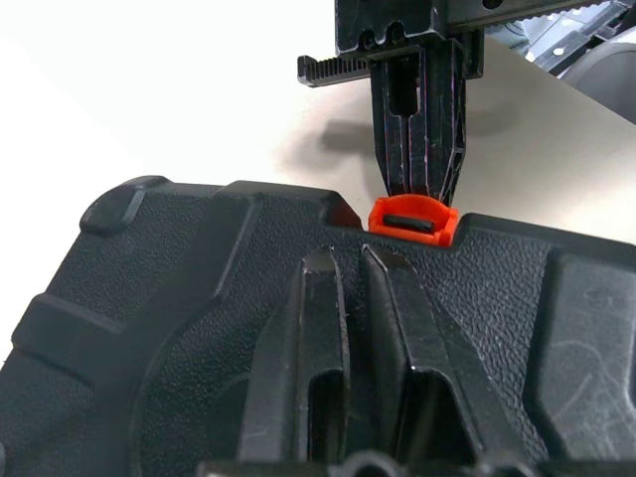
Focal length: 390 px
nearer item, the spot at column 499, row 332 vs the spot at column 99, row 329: the spot at column 499, row 332
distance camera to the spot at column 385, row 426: 7.3 cm
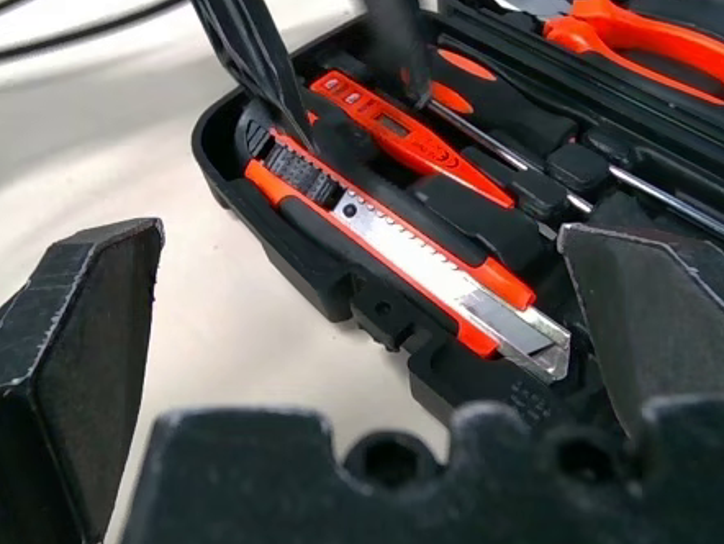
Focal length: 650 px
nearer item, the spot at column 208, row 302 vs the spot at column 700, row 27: the spot at column 208, row 302
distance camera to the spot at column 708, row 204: 23.3 cm
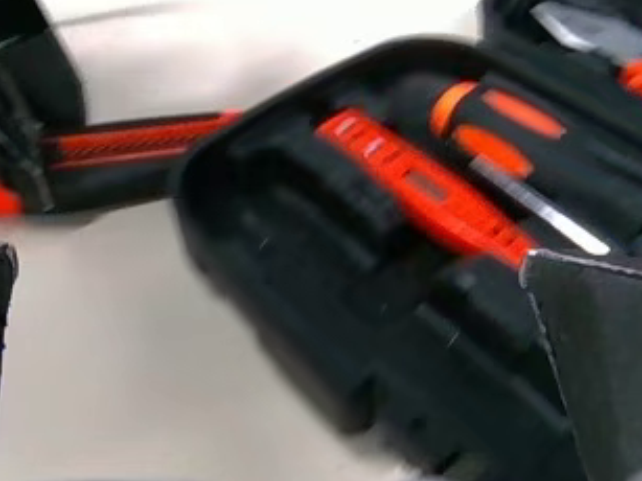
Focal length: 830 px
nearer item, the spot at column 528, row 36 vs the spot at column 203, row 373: the spot at column 203, row 373
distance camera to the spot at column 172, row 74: 33.9 cm
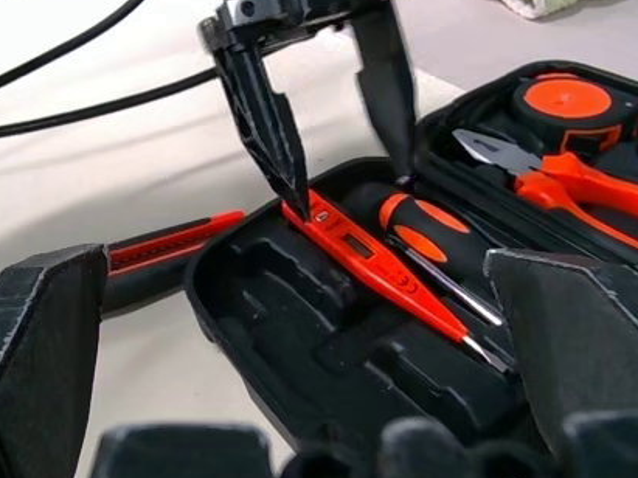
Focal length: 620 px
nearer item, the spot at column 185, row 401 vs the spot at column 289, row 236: the spot at column 185, row 401
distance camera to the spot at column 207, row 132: 37.6 cm
